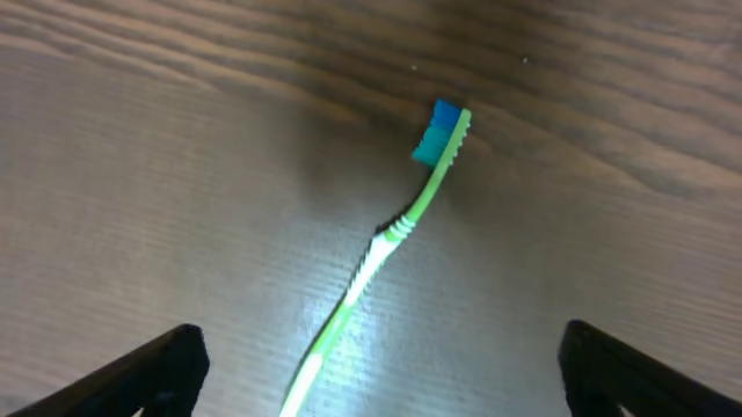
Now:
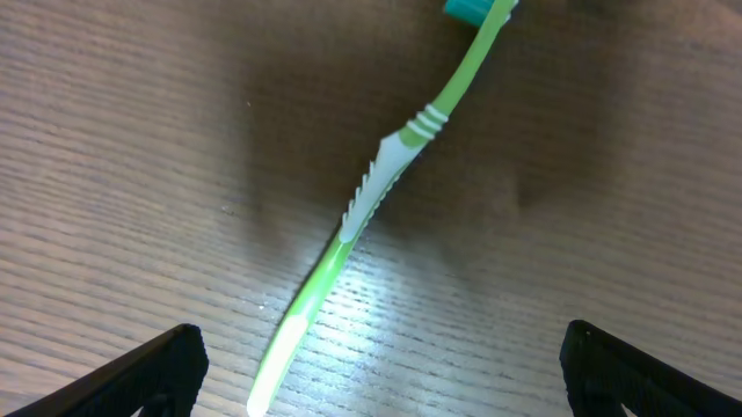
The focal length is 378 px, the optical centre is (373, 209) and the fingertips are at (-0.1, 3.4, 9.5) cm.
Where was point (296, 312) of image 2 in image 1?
[314, 353]
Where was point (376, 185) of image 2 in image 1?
[369, 268]
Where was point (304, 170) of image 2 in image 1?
[322, 256]
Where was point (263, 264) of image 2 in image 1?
[292, 319]
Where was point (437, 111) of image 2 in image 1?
[408, 220]
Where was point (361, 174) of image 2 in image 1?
[360, 260]
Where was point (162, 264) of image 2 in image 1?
[218, 319]
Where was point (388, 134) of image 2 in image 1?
[378, 235]
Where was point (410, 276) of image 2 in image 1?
[393, 327]
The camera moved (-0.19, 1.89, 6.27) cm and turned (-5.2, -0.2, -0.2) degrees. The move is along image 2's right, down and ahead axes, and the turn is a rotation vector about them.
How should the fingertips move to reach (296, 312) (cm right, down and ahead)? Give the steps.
In image 1: (314, 353)
Lens distortion: small
Corrected for the turn = (314, 353) rotated by (5.2, 0.2, 0.2) degrees = (317, 315)
Disparity in x = 317 − 296 = 21 px
Pixels from centre = 317 − 373 = -56 px
Depth = (focal length × move right − pixels from centre × move ahead) ÷ disparity = (378 × (-0.19) − (-56) × 6.27) ÷ 21 = (-71.82 − (-351.12)) ÷ 21 = 279.3 ÷ 21 = 13.3 cm
Right of the camera = (x − centre x) × depth ÷ focal length = (296 − 373) × 13.3 ÷ 378 = -2.7 cm
Down from the camera = (y − centre y) × depth ÷ focal length = (312 − 209) × 13.3 ÷ 378 = 3.6 cm
From the fingertips = (right, down, depth) − fingertips = (-2.7, 3.6, 13.3) − (-0.1, 3.4, 9.5) = (-2.6, 0.2, 3.8) cm
Would closing now pinch that exact spot? no
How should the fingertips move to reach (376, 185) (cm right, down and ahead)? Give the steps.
In image 1: (369, 268)
Lens distortion: small
Corrected for the turn = (369, 268) rotated by (5.2, 0.2, 0.2) degrees = (370, 233)
Disparity in y = 233 − 185 = 48 px
Pixels from centre = 233 − 209 = 24 px
Depth = (focal length × move down − pixels from centre × move ahead) ÷ disparity = (378 × 1.89 − 24 × 6.27) ÷ 48 = (714.42 − 150.48) ÷ 48 = 563.94 ÷ 48 = 11.7 cm
Right of the camera = (x − centre x) × depth ÷ focal length = (376 − 373) × 11.7 ÷ 378 = 0.1 cm
Down from the camera = (y − centre y) × depth ÷ focal length = (185 − 209) × 11.7 ÷ 378 = -0.7 cm
From the fingertips = (right, down, depth) − fingertips = (0.1, -0.7, 11.7) − (-0.1, 3.4, 9.5) = (0.2, -4.1, 2.2) cm
Would closing now pinch that exact spot? no
